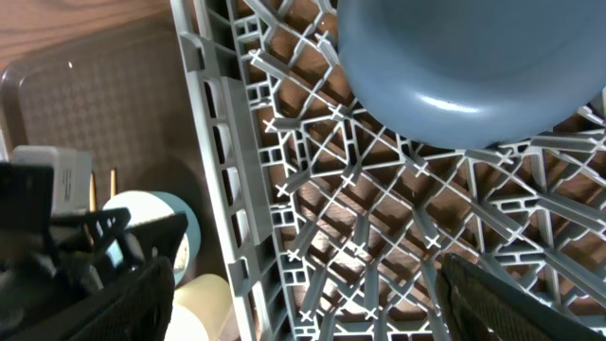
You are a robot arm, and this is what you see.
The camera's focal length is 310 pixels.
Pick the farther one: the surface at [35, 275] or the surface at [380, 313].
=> the surface at [380, 313]
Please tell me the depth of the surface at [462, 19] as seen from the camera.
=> 185 millimeters
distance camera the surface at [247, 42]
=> 318 millimeters
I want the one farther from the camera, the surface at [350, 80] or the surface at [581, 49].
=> the surface at [350, 80]
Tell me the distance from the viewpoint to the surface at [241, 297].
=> 257 millimeters
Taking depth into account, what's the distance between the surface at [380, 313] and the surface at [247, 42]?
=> 313 millimeters
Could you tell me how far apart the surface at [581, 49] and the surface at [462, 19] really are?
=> 65 millimeters
